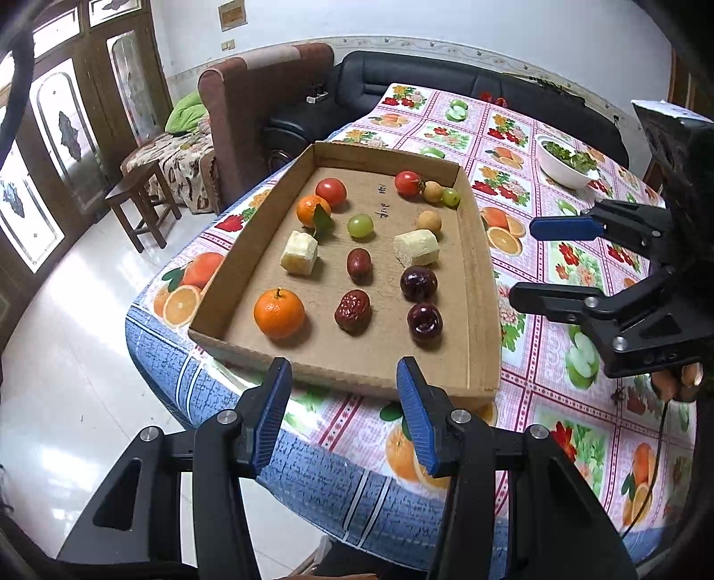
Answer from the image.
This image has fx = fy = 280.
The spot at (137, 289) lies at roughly 129.0 centimeters from the camera.
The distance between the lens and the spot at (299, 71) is 119.2 centimeters.
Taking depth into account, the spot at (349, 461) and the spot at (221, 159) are 153.1 centimeters apart.
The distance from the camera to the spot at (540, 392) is 17.0 centimeters.
